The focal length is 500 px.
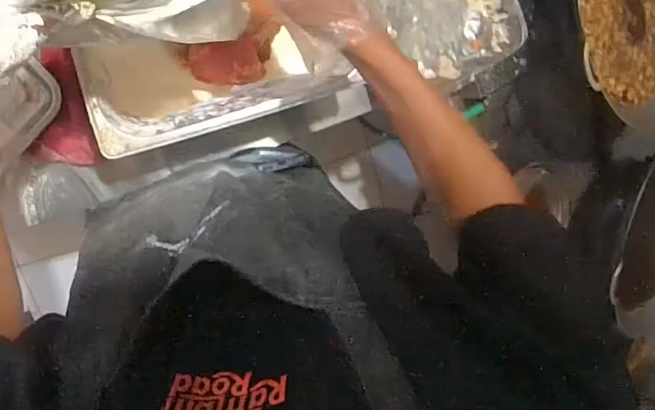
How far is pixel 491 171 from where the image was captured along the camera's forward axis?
0.43m

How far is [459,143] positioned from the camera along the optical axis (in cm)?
41.5

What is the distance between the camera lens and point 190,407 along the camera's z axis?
8.98 inches

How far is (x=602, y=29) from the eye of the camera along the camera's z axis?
2.799ft

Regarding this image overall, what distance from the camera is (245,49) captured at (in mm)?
577

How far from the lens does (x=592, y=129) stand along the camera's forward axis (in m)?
1.11
